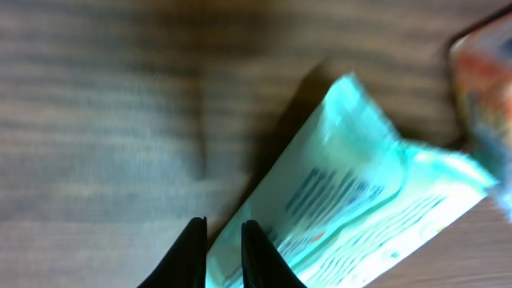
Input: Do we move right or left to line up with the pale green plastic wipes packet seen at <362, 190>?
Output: right
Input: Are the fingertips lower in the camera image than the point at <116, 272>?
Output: no
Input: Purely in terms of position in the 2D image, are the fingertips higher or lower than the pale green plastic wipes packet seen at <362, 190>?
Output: lower
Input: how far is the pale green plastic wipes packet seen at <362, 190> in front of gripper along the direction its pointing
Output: 13 mm
